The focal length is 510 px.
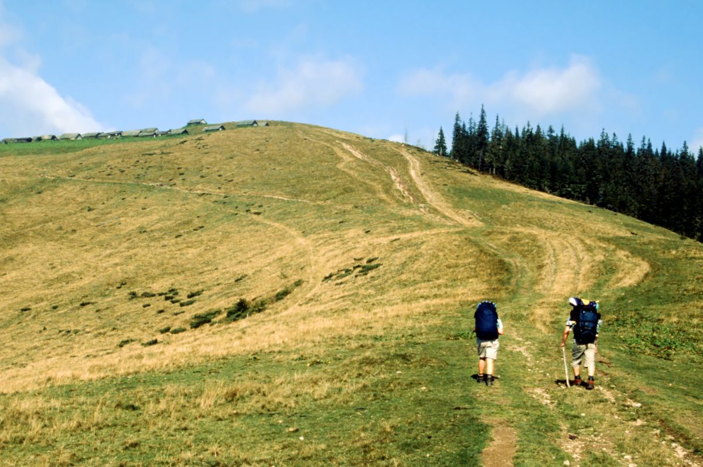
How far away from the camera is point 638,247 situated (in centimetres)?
4459

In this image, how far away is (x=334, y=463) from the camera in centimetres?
1172

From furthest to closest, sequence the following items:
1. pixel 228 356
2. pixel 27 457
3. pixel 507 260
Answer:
1. pixel 507 260
2. pixel 228 356
3. pixel 27 457

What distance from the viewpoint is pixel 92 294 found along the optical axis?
191ft

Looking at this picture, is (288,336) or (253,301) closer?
(288,336)

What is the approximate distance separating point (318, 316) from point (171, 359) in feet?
38.8

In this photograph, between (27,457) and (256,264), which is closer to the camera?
(27,457)

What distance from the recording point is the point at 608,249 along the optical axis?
45.8 metres

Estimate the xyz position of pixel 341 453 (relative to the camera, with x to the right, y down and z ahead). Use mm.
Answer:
(-247, 5290, 12273)

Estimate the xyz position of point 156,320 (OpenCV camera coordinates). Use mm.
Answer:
(-17890, 8044, 46875)

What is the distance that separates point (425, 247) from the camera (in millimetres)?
49531

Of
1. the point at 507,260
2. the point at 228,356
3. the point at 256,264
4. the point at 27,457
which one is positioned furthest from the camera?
the point at 256,264

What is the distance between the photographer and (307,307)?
41250mm

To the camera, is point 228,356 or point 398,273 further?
point 398,273

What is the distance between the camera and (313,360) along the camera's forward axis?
23234 millimetres

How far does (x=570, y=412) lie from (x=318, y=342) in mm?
15166

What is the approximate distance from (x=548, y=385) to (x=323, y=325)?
16926 millimetres

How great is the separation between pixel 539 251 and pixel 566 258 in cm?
287

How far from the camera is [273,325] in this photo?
37156 mm

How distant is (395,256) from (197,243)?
3526cm

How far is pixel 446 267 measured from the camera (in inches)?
1709

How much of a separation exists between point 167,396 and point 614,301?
26.6 metres

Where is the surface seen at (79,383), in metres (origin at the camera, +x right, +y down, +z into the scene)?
(-12.48, 6.89, 23.41)
